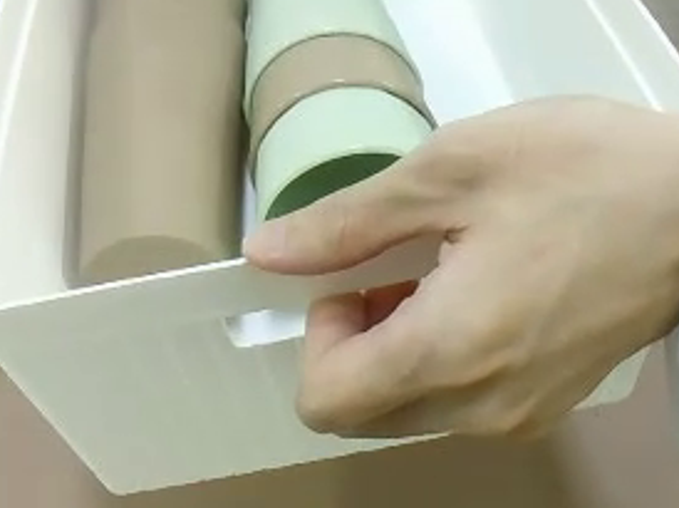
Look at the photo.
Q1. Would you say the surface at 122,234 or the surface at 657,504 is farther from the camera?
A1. surface at 657,504

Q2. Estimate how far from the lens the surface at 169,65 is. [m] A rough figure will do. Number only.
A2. 0.41

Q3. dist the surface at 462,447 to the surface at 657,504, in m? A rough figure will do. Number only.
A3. 0.13

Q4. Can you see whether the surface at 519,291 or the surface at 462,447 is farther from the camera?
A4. surface at 462,447

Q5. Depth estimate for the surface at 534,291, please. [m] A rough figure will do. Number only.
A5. 0.24

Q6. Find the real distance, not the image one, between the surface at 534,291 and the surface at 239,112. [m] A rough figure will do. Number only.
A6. 0.22

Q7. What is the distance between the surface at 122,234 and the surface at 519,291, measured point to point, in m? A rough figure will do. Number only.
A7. 0.17

